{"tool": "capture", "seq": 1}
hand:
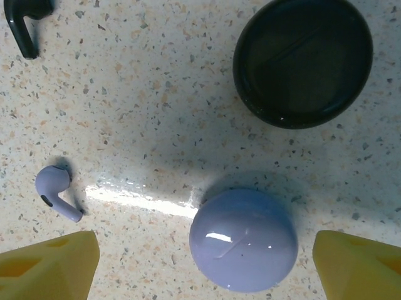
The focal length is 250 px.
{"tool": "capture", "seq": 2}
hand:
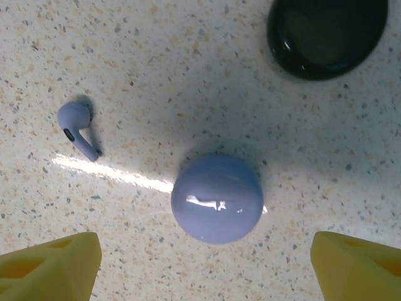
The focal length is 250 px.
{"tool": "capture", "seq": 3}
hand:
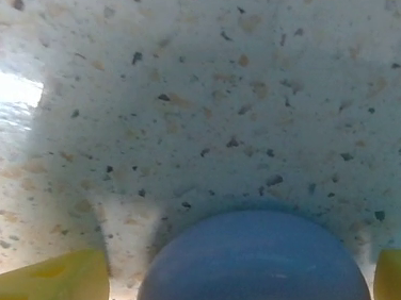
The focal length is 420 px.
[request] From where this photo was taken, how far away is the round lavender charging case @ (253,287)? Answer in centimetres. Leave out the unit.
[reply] 7.9
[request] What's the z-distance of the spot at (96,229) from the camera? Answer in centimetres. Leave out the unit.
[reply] 9.5
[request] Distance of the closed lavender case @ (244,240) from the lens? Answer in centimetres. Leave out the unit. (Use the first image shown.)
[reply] 10.6
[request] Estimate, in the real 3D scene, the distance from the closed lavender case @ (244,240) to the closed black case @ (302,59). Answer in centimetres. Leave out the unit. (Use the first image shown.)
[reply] 7.6
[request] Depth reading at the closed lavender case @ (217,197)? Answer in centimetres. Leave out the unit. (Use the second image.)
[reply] 12.6
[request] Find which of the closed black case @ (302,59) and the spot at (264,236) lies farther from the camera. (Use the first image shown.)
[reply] spot at (264,236)
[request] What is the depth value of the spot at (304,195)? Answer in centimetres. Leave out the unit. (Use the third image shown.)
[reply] 8.9
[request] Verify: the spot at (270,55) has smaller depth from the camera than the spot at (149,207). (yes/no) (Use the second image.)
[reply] Yes
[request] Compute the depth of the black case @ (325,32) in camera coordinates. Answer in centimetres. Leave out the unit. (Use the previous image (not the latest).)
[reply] 10.4
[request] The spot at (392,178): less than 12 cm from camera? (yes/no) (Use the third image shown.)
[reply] Yes
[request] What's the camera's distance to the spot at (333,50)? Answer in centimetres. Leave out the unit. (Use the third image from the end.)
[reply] 8.5
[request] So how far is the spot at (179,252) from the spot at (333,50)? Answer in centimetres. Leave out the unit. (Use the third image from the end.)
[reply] 11.8
